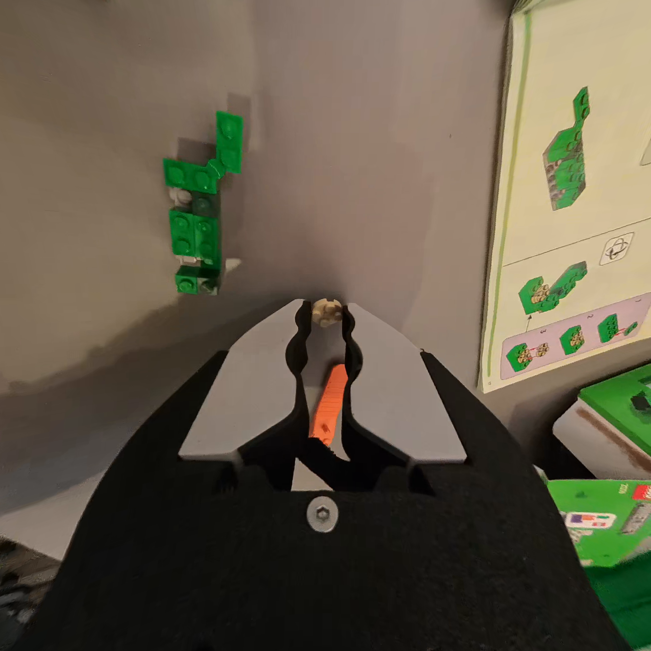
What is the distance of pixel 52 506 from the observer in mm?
202

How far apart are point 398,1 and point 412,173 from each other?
2.01 inches

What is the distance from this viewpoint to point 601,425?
20.9cm

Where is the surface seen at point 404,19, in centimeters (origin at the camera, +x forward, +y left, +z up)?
(9.1, -2.6, 10.2)

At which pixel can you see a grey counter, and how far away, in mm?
(352, 141), 108 mm

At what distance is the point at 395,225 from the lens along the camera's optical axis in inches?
5.09

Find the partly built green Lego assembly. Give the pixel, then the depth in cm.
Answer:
(199, 208), 9.6 cm

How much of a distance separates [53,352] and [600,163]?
0.909ft

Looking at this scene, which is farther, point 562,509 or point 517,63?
point 562,509

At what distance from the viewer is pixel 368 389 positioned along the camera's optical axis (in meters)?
0.08

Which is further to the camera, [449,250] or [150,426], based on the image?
[449,250]

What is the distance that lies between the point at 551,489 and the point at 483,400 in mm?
72

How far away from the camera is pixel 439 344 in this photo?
177 mm

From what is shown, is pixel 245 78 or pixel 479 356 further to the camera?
pixel 479 356

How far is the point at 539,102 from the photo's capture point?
10.8 cm

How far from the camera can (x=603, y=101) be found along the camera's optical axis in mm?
111

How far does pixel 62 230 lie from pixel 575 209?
0.23 metres

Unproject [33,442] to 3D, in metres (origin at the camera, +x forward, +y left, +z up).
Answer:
(0.166, 0.178, -0.072)

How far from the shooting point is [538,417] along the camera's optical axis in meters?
0.25
